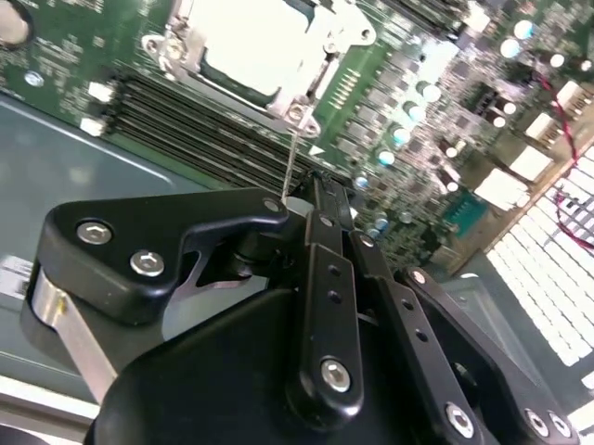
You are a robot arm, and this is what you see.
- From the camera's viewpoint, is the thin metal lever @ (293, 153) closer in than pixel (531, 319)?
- nope
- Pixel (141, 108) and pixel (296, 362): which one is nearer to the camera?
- pixel (296, 362)
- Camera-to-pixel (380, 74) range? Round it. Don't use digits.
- nineteen centimetres
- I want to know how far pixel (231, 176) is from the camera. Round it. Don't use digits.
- twenty-three centimetres
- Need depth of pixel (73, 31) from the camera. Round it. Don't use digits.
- nineteen centimetres
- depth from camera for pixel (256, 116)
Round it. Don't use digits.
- twenty-one centimetres
